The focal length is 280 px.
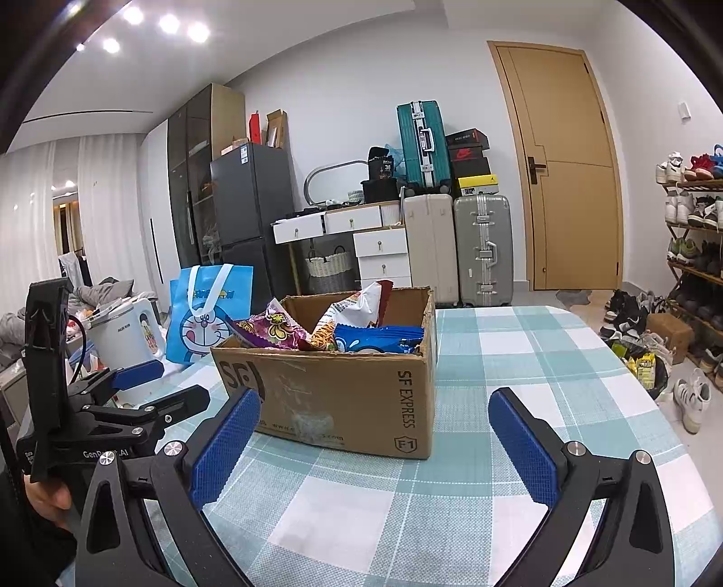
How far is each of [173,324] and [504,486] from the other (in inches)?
28.95

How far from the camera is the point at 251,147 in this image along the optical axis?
1.884 m

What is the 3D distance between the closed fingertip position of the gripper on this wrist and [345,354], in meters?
0.058

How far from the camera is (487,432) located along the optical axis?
219mm

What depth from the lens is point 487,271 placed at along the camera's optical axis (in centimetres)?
169.2

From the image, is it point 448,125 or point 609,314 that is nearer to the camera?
point 609,314

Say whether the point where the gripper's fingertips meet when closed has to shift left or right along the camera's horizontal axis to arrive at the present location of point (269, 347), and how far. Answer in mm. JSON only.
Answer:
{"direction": "left", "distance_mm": 86}

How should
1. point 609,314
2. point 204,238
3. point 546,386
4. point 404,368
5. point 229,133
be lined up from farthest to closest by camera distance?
point 204,238
point 229,133
point 609,314
point 546,386
point 404,368

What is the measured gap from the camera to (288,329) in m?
0.247

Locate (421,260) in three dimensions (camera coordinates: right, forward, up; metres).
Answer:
(0.318, 1.824, 0.349)

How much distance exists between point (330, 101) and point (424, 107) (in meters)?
1.162

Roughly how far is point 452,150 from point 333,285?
1.344 metres

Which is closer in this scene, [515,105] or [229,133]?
[515,105]

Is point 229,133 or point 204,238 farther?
point 204,238

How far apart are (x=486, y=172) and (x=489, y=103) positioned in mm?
906

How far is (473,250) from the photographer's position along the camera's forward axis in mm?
1684

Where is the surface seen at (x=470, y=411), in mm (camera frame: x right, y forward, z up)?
(96, 252, -98)

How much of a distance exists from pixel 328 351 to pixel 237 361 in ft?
0.294

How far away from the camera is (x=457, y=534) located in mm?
132

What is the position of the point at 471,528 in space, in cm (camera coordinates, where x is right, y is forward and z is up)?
(6.4, 13.3, -14.3)

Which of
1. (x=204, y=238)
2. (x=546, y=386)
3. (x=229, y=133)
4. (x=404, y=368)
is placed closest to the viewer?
(x=404, y=368)

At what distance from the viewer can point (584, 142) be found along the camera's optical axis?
1647 mm

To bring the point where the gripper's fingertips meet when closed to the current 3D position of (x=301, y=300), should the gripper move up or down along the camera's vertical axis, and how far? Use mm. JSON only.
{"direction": "up", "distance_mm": 53}

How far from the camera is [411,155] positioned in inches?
64.87

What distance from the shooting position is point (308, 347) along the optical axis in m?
0.195

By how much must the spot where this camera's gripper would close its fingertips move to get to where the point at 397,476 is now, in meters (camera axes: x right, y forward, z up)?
(0.017, 0.062, -0.093)

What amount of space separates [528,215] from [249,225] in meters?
2.434
